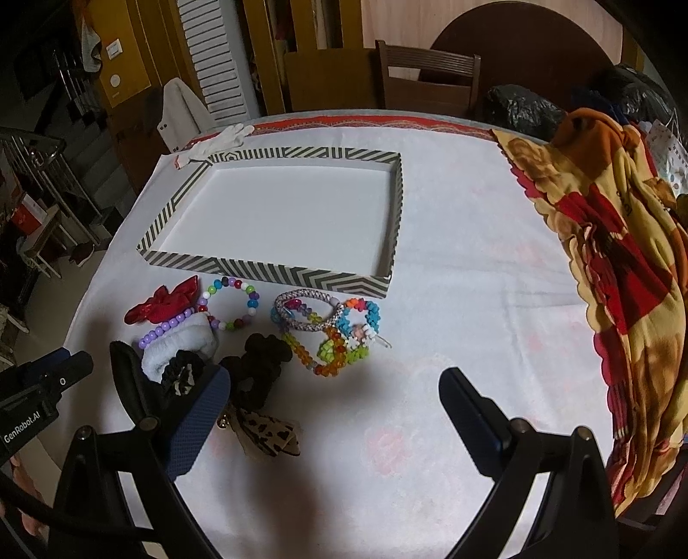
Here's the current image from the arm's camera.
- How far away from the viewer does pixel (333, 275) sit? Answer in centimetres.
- 23.7 cm
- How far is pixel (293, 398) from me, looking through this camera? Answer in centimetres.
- 21.2 cm
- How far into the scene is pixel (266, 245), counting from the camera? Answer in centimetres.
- 30.1 cm
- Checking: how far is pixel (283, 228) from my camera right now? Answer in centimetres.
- 31.3 cm
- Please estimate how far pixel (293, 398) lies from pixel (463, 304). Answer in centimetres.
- 18.8 cm
